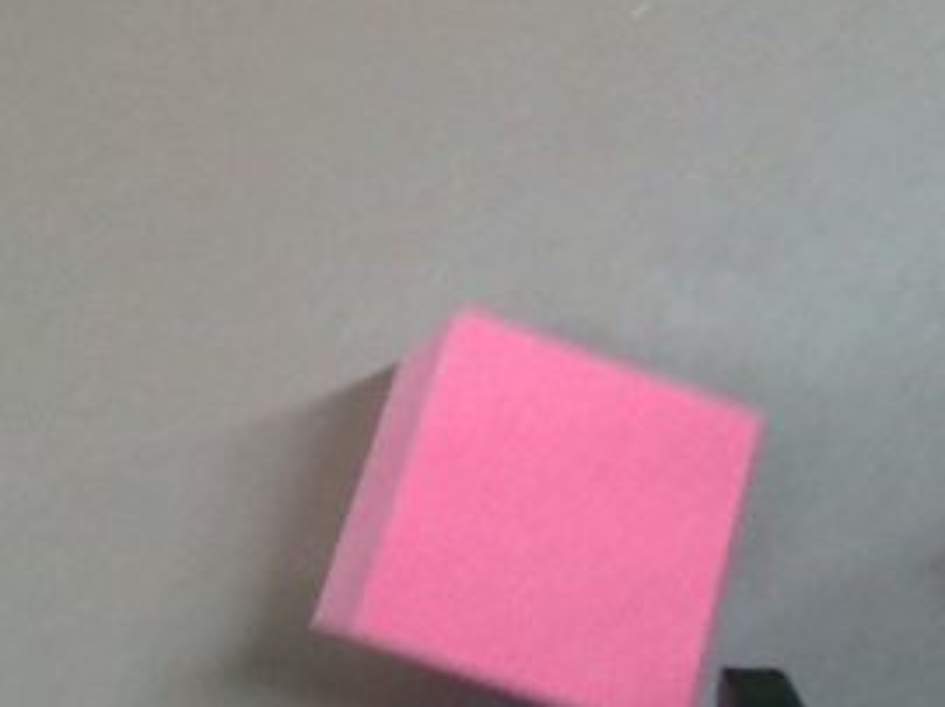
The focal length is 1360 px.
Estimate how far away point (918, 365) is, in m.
0.319
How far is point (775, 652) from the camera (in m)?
0.295
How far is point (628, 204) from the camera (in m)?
0.319
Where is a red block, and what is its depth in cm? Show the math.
Pixel: (540, 523)
Edges: (494, 686), (604, 357)
Size in pixels = sqrt((604 - 494)^2 + (686 - 357)^2) = 347 px
Physical size: about 6.0 cm
Depth = focal length * physical size / size in pixels = 1360 * 6.0 / 347 = 23.5 cm
